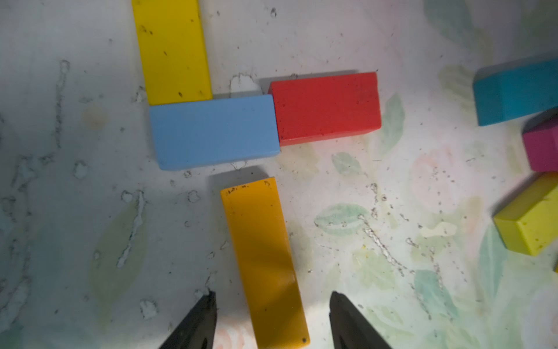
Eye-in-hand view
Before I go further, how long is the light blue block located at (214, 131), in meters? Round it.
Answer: 0.06 meters.
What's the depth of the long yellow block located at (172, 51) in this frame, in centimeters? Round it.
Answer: 9 centimeters.
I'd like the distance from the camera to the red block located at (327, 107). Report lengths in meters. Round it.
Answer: 0.10 meters.
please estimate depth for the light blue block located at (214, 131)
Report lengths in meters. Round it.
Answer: 0.09 meters.
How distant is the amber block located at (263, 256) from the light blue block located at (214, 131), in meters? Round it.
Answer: 0.06 meters.
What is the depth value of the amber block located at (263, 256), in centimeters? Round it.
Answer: 10 centimeters.
